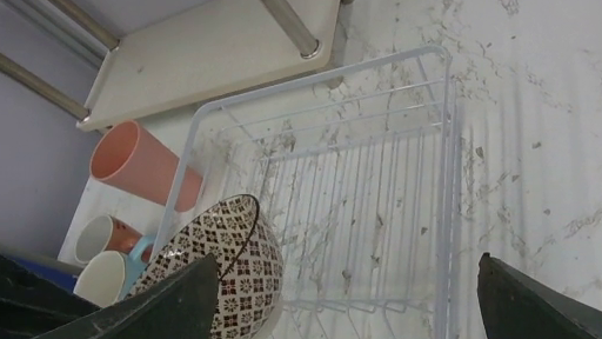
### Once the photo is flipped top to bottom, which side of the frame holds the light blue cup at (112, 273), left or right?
Left.

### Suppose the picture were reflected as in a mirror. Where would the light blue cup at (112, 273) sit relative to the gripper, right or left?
Right.

